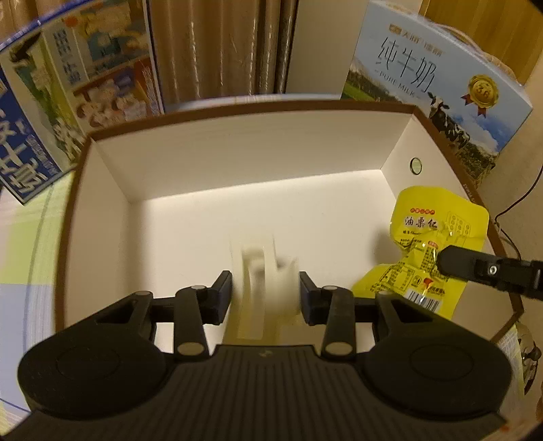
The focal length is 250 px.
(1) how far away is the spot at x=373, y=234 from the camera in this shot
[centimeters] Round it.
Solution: Around 28 cm.
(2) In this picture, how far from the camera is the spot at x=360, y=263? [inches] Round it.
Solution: I'd estimate 10 in.
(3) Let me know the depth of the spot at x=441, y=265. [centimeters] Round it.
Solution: The spot at x=441, y=265 sits about 13 cm away.
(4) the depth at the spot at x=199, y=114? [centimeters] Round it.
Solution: About 20 cm.
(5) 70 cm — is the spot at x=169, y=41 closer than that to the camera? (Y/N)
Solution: N
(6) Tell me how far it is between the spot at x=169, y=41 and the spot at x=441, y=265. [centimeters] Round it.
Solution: Roughly 133 cm.
